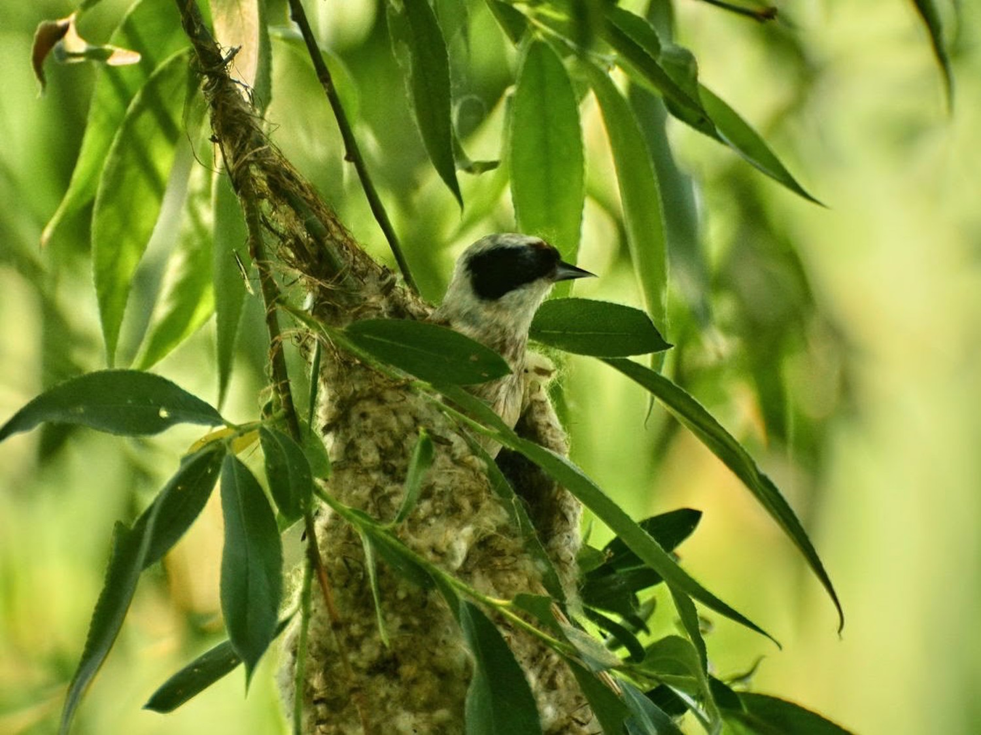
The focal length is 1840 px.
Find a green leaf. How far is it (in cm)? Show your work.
Pixel: (596, 503)
Opposite edges: (437, 386), (773, 639)
Size in the image = √((773 - 437)² + (639 - 386)²) = 421 px
True size ≈ 7.2 cm
Distance = focal length · true size / size in the image = 1840 · 7.2 / 421 = 31.5 cm
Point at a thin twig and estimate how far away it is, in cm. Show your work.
Pixel: (268, 302)
Opposite edges: (242, 172), (295, 440)
Size in the image = √((295 - 242)² + (440 - 172)²) = 273 px
True size ≈ 4.9 cm
Distance = focal length · true size / size in the image = 1840 · 4.9 / 273 = 33.0 cm
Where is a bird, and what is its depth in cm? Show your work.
Pixel: (504, 307)
Opposite edges: (492, 454), (508, 233)
Size in the image = √((508 - 492)² + (454 - 233)²) = 222 px
True size ≈ 4.9 cm
Distance = focal length · true size / size in the image = 1840 · 4.9 / 222 = 40.6 cm
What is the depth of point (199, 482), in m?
0.304
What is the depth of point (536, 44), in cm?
39.1
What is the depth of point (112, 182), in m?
0.404
